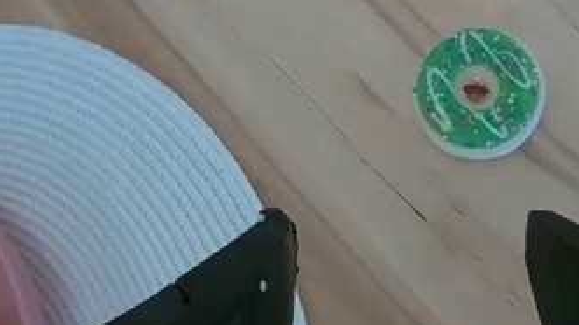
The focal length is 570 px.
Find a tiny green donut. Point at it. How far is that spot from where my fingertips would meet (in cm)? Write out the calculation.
Where the fingertips would meet: at (412, 233), depth ≈ 10.9 cm
Tiny green donut: at (480, 89), depth ≈ 22.0 cm
Forward = object depth − fingertip depth = 22.0 − 10.9 = 11.1 cm
Right of the fingertips ≈ 3.7 cm
Down from the fingertips ≈ -3.7 cm
Distance = √(forward² + right² + down²) = √(11.1² + 3.7² + (-3.7)²) = 12.3 cm
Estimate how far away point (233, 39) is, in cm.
26.0
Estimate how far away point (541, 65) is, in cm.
22.4
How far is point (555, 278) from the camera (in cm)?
9.3
